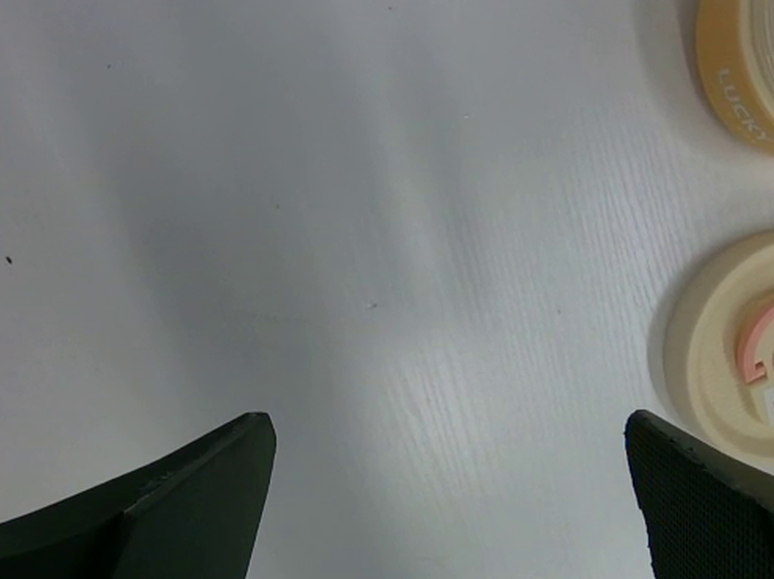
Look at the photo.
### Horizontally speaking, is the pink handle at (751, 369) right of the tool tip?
yes

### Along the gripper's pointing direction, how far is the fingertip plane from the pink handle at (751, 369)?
3.9 inches

